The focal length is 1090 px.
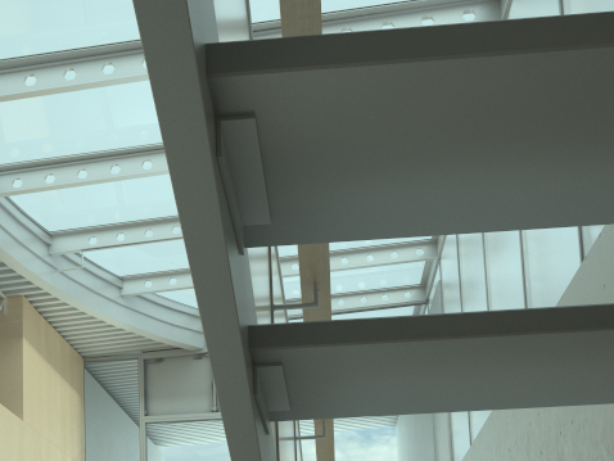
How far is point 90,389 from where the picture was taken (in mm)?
14776

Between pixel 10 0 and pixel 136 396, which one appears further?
pixel 136 396

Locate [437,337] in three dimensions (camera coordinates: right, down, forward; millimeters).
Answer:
(190, 155, 1612)

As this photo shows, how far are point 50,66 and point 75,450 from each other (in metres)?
6.59

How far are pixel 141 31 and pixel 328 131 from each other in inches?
12.4

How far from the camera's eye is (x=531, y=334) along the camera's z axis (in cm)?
161

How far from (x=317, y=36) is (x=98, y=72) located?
7.69 metres

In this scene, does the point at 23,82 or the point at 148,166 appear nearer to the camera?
the point at 23,82

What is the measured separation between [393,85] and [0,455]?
10176 millimetres

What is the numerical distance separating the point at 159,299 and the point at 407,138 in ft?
42.9

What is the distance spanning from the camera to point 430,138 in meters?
1.38

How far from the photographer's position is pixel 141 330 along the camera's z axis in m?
13.8

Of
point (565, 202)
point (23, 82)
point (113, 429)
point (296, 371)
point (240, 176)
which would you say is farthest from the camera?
point (113, 429)

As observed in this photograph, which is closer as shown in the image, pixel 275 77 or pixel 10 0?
pixel 275 77

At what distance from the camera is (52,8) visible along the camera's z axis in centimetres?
812

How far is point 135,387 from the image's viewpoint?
14773mm

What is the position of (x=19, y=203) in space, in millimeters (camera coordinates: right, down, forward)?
(-2845, -257, 11076)

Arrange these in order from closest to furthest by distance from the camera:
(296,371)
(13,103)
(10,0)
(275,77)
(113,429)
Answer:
(275,77) < (296,371) < (10,0) < (13,103) < (113,429)

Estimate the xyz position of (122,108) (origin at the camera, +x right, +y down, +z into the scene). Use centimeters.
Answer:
(-155, -98, 958)

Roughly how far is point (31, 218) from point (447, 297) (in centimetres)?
470

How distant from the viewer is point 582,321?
161 centimetres

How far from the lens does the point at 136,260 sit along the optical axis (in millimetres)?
12985

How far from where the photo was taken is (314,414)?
202 cm
